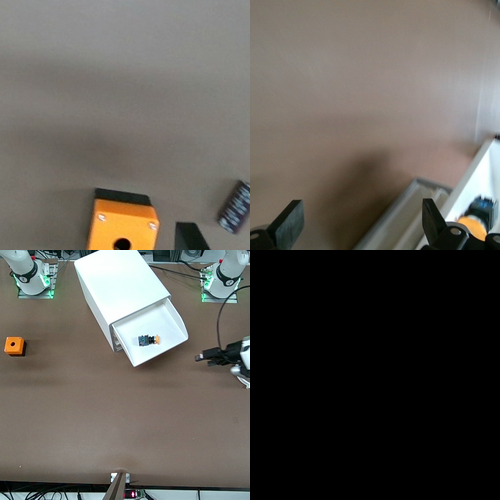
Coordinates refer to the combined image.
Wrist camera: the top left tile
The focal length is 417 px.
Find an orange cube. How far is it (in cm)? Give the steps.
Location: (121, 234)
Edge pixels: (89, 230), (155, 240)
Size in pixels = sqrt((155 - 89)**2 + (240 - 230)**2) = 67 px
Real size ~ 7.6 cm
Distance = focal length * real size / size in pixels = 417 * 7.6 / 67 = 47.3 cm
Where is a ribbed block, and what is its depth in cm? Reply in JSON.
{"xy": [239, 206], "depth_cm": 51.1}
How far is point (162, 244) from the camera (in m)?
0.545
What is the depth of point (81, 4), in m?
0.485
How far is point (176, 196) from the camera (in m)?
0.532
